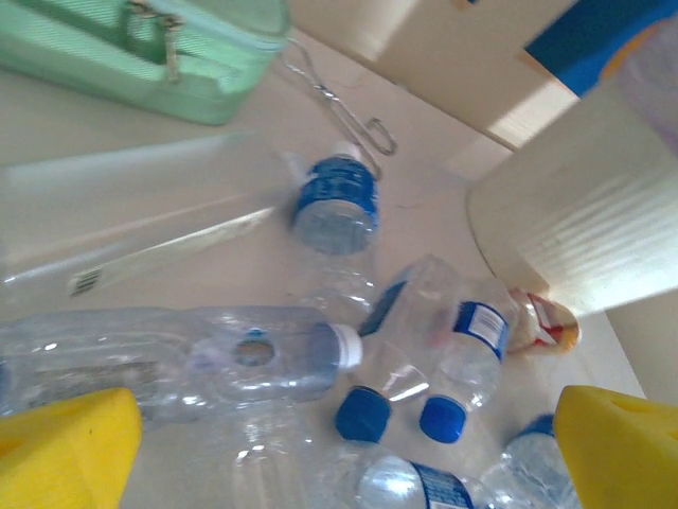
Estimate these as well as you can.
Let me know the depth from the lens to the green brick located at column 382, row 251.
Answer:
green brick not visible
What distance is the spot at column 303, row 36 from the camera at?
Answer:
0.490 meters
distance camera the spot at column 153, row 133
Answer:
0.292 meters
